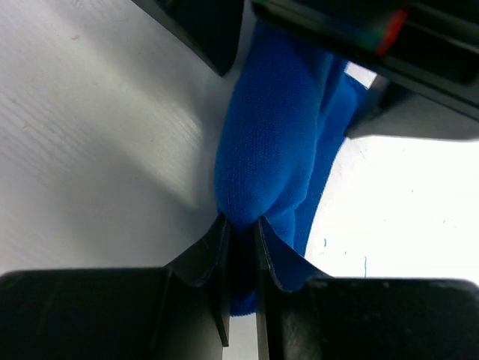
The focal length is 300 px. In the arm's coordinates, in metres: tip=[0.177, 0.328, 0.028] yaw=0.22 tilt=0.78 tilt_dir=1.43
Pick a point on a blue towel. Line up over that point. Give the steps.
Blue towel: pixel (295, 100)
Going straight down, the gripper lands at: (232, 211)
Gap right in the image ~ 0.017 m
Gap up in the image ~ 0.057 m
Image right, in the arm's axes = (cos(yaw), sin(yaw)) = (cos(0.22), sin(0.22)) = (0.976, 0.218)
Image up, in the arm's axes = (-sin(yaw), cos(yaw)) = (-0.218, 0.976)
Move = gap right * image right + gap up * image up = 0.017 * (0.976, 0.218) + 0.057 * (-0.218, 0.976) = (0.004, 0.059) m
Target = tip + move = (0.177, 0.328) + (0.004, 0.059) = (0.181, 0.387) m
Distance to move = sqrt(0.004**2 + 0.059**2) = 0.059 m
Already lined up (within 0.02 m)? 0.059 >= 0.02, so no
